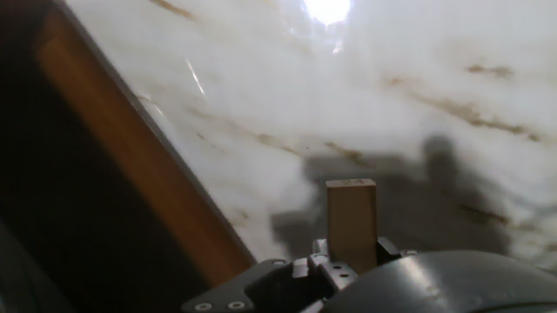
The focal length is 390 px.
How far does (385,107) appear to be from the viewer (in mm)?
385

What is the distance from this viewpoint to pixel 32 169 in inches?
16.14

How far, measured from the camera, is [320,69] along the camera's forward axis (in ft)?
1.250

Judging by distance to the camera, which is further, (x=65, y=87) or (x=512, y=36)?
(x=65, y=87)

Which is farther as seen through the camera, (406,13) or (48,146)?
(48,146)

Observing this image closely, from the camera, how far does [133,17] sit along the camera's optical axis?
38.3cm

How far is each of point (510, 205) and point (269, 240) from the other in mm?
249

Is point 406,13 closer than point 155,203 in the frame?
Yes

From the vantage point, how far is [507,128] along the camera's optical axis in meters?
0.381

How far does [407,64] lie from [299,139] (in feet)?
0.411

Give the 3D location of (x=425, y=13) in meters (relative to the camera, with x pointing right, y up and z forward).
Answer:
(0.129, 0.133, 0.362)

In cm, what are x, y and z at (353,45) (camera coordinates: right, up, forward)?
(6.6, 10.7, 37.4)

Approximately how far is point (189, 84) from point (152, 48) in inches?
1.93

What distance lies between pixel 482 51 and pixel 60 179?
0.435 meters

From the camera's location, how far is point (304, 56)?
37.9 centimetres

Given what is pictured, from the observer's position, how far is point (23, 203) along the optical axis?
1.381 feet

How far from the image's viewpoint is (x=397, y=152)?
1.296ft

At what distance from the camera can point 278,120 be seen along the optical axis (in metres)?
0.396

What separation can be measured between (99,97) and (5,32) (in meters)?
0.106

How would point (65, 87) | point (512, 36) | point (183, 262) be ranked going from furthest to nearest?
point (183, 262), point (65, 87), point (512, 36)

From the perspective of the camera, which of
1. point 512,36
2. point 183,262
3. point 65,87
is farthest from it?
point 183,262

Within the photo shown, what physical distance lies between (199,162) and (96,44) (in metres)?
0.154

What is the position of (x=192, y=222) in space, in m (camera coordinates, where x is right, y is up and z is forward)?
(-0.095, -0.067, 0.411)
